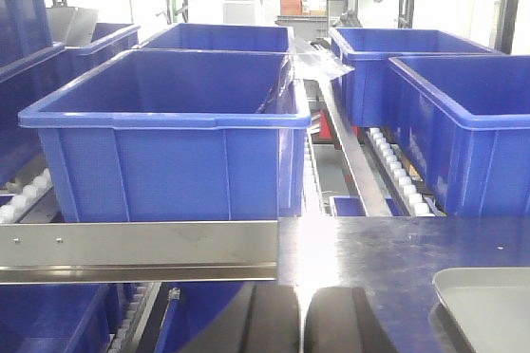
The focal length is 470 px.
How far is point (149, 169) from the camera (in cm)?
59.9
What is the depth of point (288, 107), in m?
0.720
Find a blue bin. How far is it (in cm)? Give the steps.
Location: (161, 135)
Edge pixels: (41, 136), (305, 133)
Size in pixels = sqrt((305 - 41)^2 + (136 - 133)^2) = 264 px
True size: about 32.0 cm
Depth = focal length * true size / size in pixels = 470 * 32.0 / 264 = 57.0 cm
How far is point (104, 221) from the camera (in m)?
0.631
